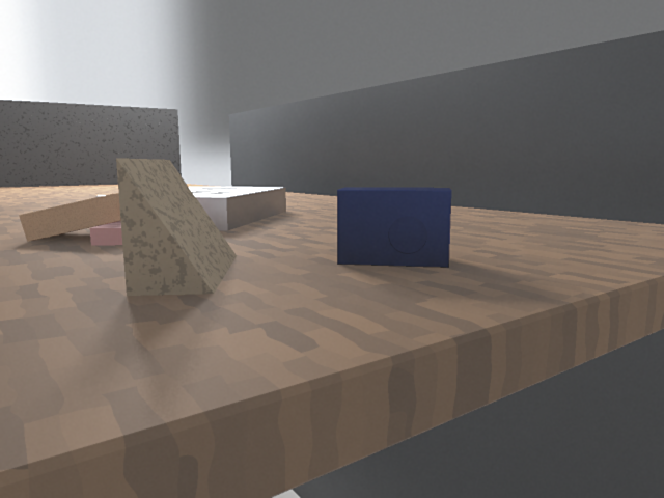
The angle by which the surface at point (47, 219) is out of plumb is 0°.
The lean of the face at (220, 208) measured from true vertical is 0°.
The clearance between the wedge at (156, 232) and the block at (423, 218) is 6.1 centimeters.
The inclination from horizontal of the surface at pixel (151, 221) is 90°.
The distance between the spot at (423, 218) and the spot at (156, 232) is 14.1 centimeters.
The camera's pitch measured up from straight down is 80°.
